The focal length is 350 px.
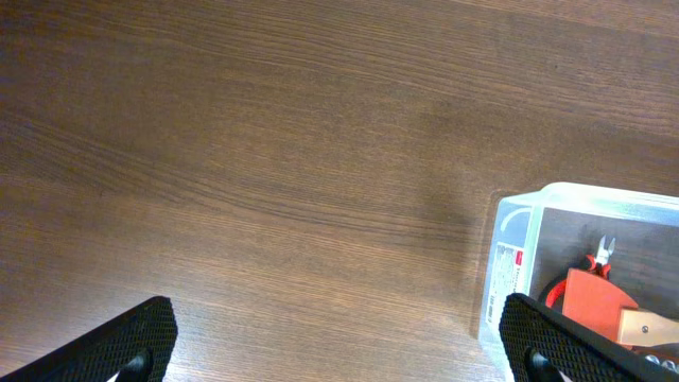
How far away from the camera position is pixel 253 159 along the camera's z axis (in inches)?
14.81

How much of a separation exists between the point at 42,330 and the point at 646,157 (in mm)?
685

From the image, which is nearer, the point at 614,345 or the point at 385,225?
the point at 614,345

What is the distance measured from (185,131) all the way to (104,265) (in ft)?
0.565

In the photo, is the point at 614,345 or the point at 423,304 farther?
the point at 423,304

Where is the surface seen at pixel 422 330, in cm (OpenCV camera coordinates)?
(8.8, 14.9, 36.8)

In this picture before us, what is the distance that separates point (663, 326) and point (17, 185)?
2.271 ft

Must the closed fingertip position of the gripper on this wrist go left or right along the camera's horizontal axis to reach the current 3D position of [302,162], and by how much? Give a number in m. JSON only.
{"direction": "left", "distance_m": 0.040}

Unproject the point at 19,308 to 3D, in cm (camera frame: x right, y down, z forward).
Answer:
(-35.2, 12.8, 37.4)

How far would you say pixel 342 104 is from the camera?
1.237ft

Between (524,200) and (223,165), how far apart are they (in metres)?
0.303

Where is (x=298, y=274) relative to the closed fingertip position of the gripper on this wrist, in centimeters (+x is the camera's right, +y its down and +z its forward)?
(-4.4, 5.5, 27.6)

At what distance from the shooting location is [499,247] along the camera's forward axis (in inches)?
13.54

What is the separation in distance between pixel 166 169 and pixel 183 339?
186 mm

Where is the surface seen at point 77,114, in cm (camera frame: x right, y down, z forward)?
(-29.3, -8.7, 38.1)

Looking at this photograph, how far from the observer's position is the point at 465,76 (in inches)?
14.81

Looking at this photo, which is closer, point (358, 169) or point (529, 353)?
point (529, 353)

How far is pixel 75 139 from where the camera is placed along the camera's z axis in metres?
0.380

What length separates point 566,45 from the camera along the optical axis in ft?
1.234

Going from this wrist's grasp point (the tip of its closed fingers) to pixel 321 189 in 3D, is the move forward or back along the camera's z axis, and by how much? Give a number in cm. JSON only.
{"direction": "forward", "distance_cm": 27.9}

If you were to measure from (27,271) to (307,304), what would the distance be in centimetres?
31.1

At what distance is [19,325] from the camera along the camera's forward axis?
374 mm

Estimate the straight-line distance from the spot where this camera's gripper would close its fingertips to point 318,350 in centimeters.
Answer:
30.7

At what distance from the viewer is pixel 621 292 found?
338 mm

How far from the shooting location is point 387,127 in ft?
1.232
